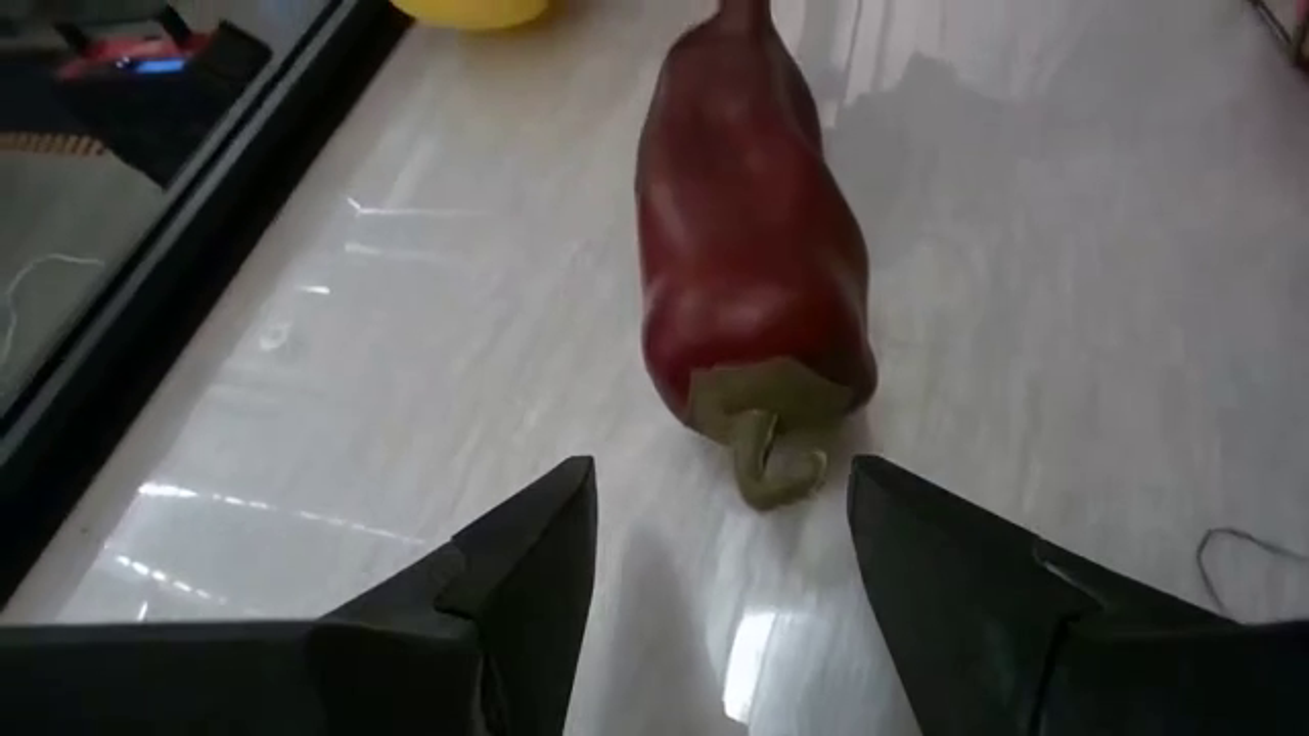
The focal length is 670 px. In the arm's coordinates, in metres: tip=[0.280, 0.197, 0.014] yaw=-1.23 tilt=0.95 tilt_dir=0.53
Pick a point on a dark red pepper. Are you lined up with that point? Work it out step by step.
Dark red pepper: at (747, 266)
Where the gripper would land if lowered vertically: (739, 525)
Offset right in the picture ≈ 0.010 m
Offset up in the picture ≈ 0.027 m
Picture right, in the arm's axes = (cos(yaw), sin(yaw)) = (cos(-1.23), sin(-1.23)) = (0.334, -0.942)
Picture up, in the arm's axes = (-sin(yaw), cos(yaw)) = (0.942, 0.334)
Move = offset right · picture right + offset up · picture up = 0.010 · (0.334, -0.942) + 0.027 · (0.942, 0.334) = (0.029, 0.000) m
Goal = tip + move = (0.280, 0.197) + (0.029, 0.000) = (0.309, 0.197) m
Distance to move = √(0.029² + 0.000²) = 0.029 m
Lined up (within 0.02 m)? 0.029 ≥ 0.02, so no
